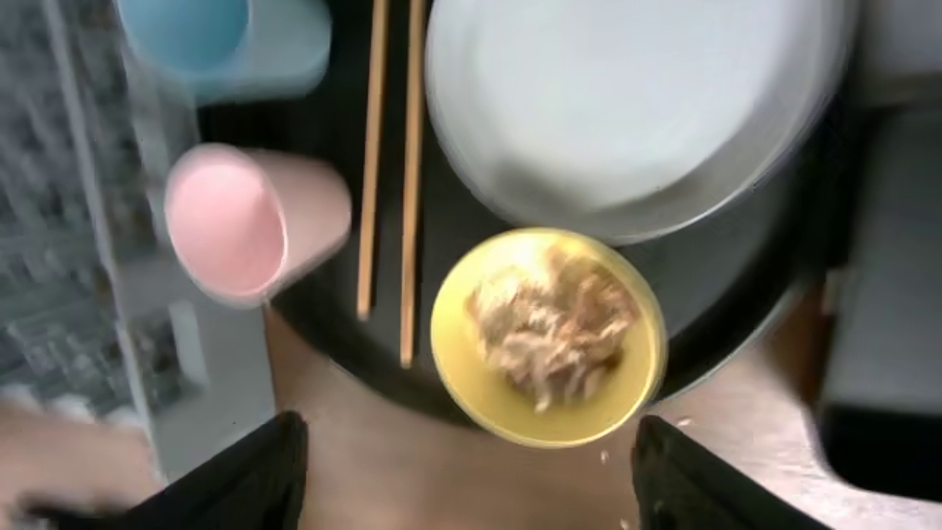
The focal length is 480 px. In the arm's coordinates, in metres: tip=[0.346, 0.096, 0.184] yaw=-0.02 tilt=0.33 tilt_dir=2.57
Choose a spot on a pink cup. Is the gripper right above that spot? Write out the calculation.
Pink cup: at (256, 205)
Where the gripper would land: (557, 255)
Offset right in the picture ≈ -0.158 m
Offset up in the picture ≈ 0.022 m
Picture right, in the arm's axes = (cos(yaw), sin(yaw)) = (cos(-0.02), sin(-0.02)) = (1.000, -0.020)
Picture up, in the arm's axes = (-sin(yaw), cos(yaw)) = (0.020, 1.000)
Move = offset right · picture right + offset up · picture up = -0.158 · (1.000, -0.020) + 0.022 · (0.020, 1.000) = (-0.158, 0.025) m
New position = tip + move = (0.346, 0.096) + (-0.158, 0.025) = (0.188, 0.121) m
Length of the move = √((-0.158)² + 0.025²) = 0.160 m
Lined up (within 0.02 m)? 0.160 ≥ 0.02, so no
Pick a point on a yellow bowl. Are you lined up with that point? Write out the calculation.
Yellow bowl: at (567, 426)
Where the gripper would land: (557, 255)
Offset right in the picture ≈ 0.012 m
Offset up in the picture ≈ -0.088 m
Picture right, in the arm's axes = (cos(yaw), sin(yaw)) = (cos(-0.02), sin(-0.02)) = (1.000, -0.020)
Picture up, in the arm's axes = (-sin(yaw), cos(yaw)) = (0.020, 1.000)
Move = offset right · picture right + offset up · picture up = 0.012 · (1.000, -0.020) + (-0.088) · (0.020, 1.000) = (0.010, -0.088) m
New position = tip + move = (0.346, 0.096) + (0.010, -0.088) = (0.356, 0.008) m
Length of the move = √(0.010² + (-0.088)²) = 0.089 m
Lined up (within 0.02 m)? 0.089 ≥ 0.02, so no
